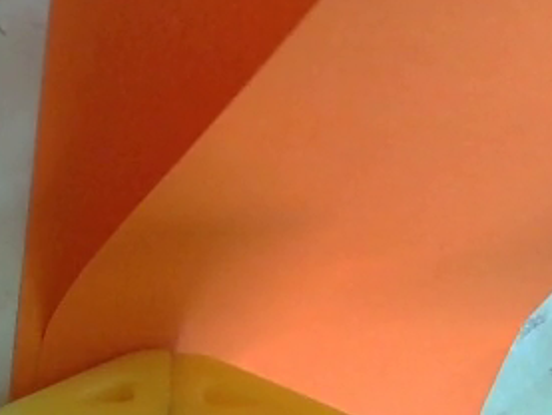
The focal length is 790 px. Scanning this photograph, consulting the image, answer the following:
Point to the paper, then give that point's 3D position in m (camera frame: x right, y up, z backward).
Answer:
(337,20), at (0.007, 0.022, -0.094)

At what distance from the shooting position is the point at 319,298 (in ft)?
0.367

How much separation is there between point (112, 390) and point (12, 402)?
0.010 m

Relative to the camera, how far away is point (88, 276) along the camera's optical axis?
0.082 metres

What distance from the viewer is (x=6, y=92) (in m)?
0.068

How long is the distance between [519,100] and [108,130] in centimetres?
7.7

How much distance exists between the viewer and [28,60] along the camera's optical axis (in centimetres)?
6.9

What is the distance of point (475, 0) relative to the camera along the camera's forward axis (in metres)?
0.112

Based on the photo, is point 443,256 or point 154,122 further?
point 443,256

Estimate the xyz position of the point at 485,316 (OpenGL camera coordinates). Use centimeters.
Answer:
(3.7, -1.9, -15.0)

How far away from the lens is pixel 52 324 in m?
0.082

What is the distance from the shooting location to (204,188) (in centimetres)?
8.9

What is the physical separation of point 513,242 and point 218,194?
74 millimetres

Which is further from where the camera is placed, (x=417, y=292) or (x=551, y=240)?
(x=551, y=240)

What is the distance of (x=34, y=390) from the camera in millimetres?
83

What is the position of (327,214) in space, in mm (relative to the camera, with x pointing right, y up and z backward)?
(7, -1, -106)

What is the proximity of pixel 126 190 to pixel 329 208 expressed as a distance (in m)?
0.034

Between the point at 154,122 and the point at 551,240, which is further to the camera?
the point at 551,240
